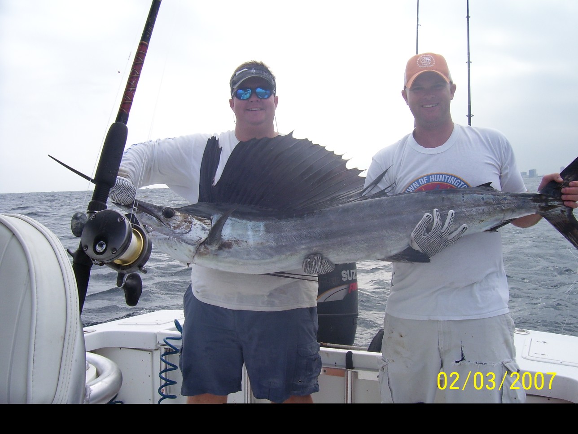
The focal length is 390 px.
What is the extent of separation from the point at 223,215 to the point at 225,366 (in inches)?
28.6

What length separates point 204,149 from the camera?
2041 mm

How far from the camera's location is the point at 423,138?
1877mm

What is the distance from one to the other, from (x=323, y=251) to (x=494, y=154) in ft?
2.97

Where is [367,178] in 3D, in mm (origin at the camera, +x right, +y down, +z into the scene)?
(397, -194, 1968)

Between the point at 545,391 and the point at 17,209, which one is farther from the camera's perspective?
the point at 17,209

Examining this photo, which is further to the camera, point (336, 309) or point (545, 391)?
point (336, 309)

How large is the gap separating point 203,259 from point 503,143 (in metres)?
1.49

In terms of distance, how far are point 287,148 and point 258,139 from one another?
0.53 ft

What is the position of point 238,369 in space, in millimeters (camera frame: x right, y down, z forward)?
(-246, 746, 1907)

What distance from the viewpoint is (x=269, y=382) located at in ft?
6.00

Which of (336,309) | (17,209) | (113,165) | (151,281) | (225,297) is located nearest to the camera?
(113,165)

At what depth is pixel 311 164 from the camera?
202cm

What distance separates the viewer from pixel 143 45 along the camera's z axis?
1.88 m

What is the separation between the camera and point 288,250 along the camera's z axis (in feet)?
5.89

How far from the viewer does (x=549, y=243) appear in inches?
367

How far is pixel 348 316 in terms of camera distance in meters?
2.60

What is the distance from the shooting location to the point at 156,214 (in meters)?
1.84

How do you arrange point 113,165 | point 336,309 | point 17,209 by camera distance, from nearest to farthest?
point 113,165, point 336,309, point 17,209

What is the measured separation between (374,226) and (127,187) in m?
1.12

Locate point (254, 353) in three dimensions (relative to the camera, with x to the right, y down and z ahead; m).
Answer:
(-0.16, 0.65, 1.85)

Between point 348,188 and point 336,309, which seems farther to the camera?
point 336,309

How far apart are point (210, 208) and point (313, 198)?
51cm
